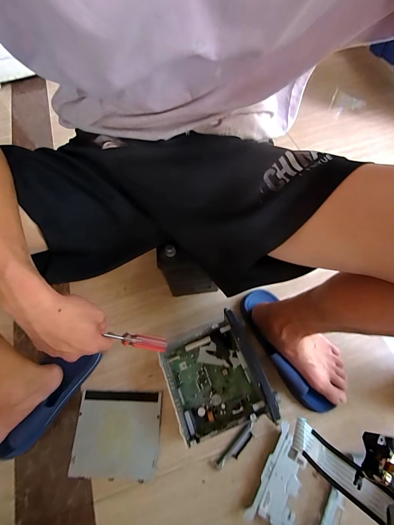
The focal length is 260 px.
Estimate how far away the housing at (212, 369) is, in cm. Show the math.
Edges: (229, 309), (188, 447)
Physical size: about 29.5 cm
Size in pixels = sqrt((229 - 188)^2 + (447 - 309)^2) = 144 px
Depth = focal length * physical size / size in pixels = 260 * 29.5 / 144 = 53.3 cm
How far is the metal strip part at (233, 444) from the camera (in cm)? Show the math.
Edges: (253, 423), (216, 468)
Physical size: about 11.7 cm
Size in pixels = sqrt((253 - 216)^2 + (468 - 423)^2) = 58 px
Depth = focal length * physical size / size in pixels = 260 * 11.7 / 58 = 52.4 cm
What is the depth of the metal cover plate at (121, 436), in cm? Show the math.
Edges: (74, 435), (160, 435)
Physical size: about 17.8 cm
Size in pixels = 160 - 74 = 86 px
Depth = focal length * physical size / size in pixels = 260 * 17.8 / 86 = 53.8 cm
